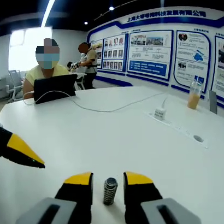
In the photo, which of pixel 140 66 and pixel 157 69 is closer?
pixel 157 69

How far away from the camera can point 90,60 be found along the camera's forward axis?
2206mm

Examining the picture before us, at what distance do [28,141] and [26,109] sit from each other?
0.811 ft

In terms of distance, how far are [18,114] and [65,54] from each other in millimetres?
4558

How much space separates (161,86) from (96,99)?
6.516 ft

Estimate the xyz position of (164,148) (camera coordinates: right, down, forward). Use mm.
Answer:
(129, 88, 249)

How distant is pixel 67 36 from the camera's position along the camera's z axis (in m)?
3.698

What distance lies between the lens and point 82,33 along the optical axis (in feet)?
12.981

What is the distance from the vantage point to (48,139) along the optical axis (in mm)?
245

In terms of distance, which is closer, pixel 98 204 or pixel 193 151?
pixel 98 204

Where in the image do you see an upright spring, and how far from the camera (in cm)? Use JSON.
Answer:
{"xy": [111, 190], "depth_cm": 10.5}

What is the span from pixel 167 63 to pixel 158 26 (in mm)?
860

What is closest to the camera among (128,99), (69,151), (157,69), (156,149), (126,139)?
(69,151)

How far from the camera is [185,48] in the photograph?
1.502 metres

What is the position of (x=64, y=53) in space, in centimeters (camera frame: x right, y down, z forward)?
(-187.5, -237.7, 393.1)

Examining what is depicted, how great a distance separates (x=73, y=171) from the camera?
173 mm

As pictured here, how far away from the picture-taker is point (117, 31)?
2.731 meters

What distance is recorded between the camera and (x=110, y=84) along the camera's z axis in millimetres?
3504
